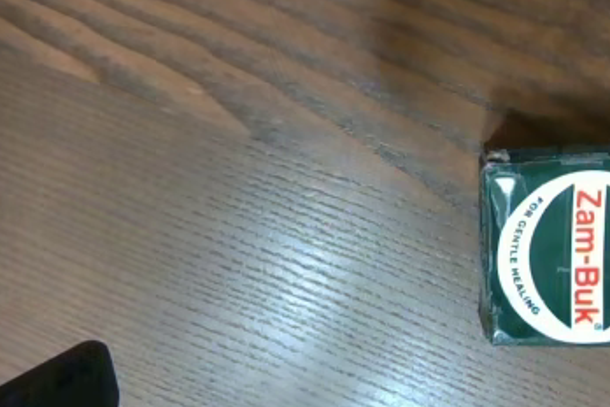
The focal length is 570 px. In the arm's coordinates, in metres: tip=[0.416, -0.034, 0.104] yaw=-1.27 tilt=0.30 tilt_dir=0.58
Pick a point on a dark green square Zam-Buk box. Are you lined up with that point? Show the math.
Dark green square Zam-Buk box: pixel (588, 244)
Where the gripper would land: (409, 217)
Offset right in the image ≈ 0.056 m
Offset up in the image ≈ -0.001 m
Image right, in the arm's axes = (cos(yaw), sin(yaw)) = (cos(-1.27), sin(-1.27)) = (0.296, -0.955)
Image up, in the arm's axes = (-sin(yaw), cos(yaw)) = (0.955, 0.296)
Move = offset right · image right + offset up · image up = 0.056 · (0.296, -0.955) + (-0.001) · (0.955, 0.296) = (0.016, -0.054) m
New position = tip + move = (0.416, -0.034) + (0.016, -0.054) = (0.432, -0.088) m
Length of the move = √(0.016² + (-0.054)²) = 0.056 m
Lined up (within 0.02 m)? 0.056 ≥ 0.02, so no
